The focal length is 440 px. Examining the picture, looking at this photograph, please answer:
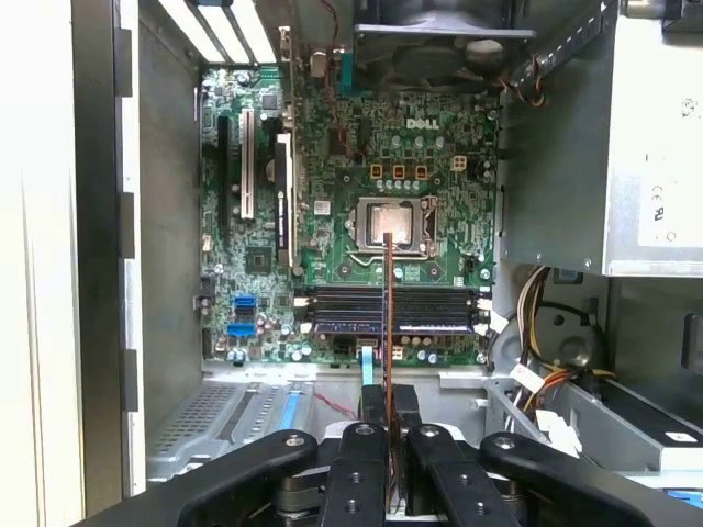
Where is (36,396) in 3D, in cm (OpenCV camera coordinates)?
(-27.0, 11.0, 36.8)

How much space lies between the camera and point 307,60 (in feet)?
1.081

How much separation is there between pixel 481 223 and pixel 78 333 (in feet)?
0.966

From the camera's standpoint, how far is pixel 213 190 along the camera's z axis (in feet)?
1.170

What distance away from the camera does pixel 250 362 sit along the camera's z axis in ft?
1.244

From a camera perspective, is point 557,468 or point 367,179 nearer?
point 557,468

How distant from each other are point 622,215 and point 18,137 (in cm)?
44.1

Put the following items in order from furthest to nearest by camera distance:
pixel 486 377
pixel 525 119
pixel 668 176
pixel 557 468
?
pixel 486 377 → pixel 525 119 → pixel 668 176 → pixel 557 468

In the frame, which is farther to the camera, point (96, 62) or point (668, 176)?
point (668, 176)

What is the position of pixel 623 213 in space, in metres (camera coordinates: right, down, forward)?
(0.139, -0.028, 0.221)

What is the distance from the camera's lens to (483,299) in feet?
1.159

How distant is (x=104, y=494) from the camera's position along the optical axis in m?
0.215

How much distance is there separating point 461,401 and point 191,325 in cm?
24.4

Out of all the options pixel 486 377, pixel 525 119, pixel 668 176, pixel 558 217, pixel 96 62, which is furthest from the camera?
pixel 486 377

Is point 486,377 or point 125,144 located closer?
point 125,144

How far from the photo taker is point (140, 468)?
219 mm

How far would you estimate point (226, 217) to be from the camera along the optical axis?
35.3cm

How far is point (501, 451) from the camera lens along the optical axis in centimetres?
10.3

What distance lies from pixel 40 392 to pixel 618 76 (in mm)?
475

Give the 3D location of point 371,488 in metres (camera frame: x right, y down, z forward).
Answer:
(0.004, 0.043, 0.085)

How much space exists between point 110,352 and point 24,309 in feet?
0.725

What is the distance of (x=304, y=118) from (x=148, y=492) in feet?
1.043

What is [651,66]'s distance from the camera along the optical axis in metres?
0.215
